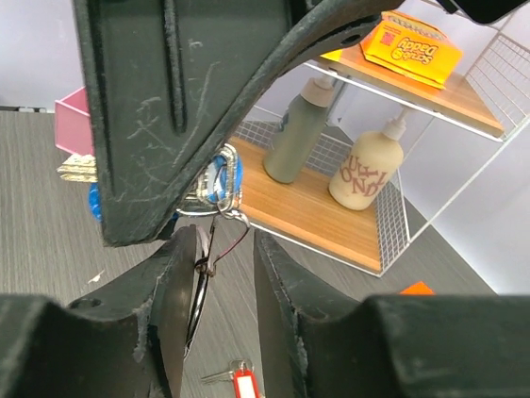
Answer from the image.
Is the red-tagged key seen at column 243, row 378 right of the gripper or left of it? Right.
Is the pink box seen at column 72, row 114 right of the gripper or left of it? Left.
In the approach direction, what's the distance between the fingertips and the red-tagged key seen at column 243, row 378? Approximately 11 mm.
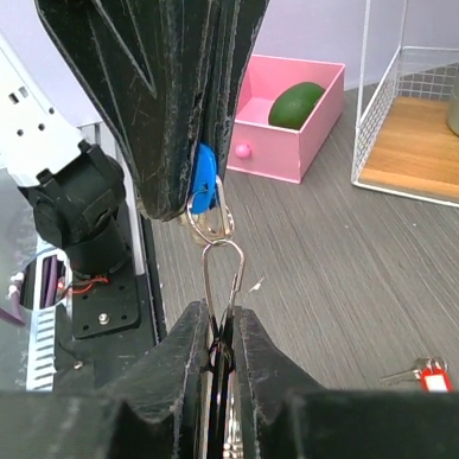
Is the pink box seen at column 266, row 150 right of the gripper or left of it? Right.
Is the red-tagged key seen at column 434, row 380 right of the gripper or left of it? Right.
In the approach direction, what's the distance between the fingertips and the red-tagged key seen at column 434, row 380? Approximately 90 mm.
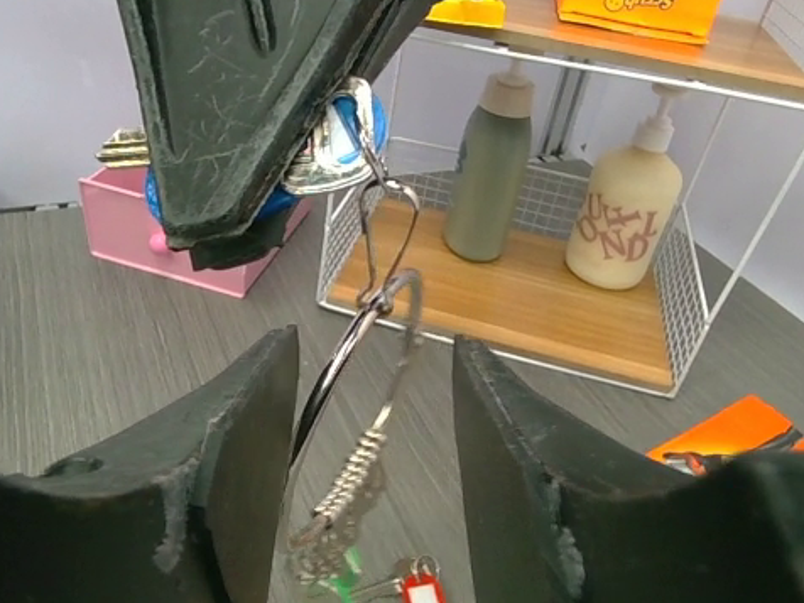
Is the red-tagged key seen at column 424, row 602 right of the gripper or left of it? Right.
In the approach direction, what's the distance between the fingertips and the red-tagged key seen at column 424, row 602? Approximately 10 mm.
